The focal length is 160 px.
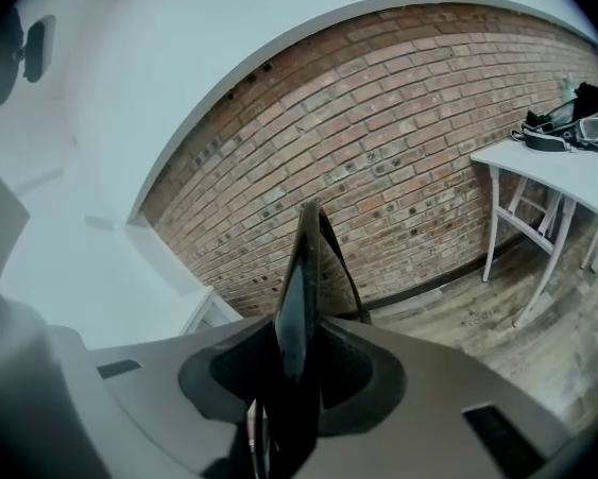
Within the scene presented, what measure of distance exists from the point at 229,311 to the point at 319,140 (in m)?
0.976

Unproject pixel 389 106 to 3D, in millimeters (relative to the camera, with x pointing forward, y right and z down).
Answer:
(433, 329, -477)

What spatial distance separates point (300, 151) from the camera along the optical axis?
570mm

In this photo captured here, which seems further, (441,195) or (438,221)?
(438,221)

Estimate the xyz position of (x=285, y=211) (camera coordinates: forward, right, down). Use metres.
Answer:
(0.713, -0.062, -0.125)

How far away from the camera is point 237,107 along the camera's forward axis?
50.2cm

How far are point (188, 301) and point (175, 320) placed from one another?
0.140m

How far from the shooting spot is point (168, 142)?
1.550 ft

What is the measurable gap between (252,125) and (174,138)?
0.327 meters

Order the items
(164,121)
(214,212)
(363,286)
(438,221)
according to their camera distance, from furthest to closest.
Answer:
(363,286), (214,212), (438,221), (164,121)

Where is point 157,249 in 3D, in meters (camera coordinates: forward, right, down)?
(0.911, -1.006, 0.071)

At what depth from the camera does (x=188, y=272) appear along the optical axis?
1.061m

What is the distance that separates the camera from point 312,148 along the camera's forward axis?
558mm

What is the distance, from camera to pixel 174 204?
0.780 metres

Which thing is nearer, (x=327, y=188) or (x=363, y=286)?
(x=327, y=188)

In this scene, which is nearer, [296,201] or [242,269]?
[296,201]

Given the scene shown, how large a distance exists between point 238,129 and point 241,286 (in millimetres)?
931

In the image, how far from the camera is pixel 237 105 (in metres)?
0.497

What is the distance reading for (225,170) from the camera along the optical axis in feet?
2.118

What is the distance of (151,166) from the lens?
520 mm

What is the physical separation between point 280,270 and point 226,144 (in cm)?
69.3

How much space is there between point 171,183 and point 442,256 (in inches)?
60.46

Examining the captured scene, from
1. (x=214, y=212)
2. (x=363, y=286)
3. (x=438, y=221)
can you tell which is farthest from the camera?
(x=363, y=286)
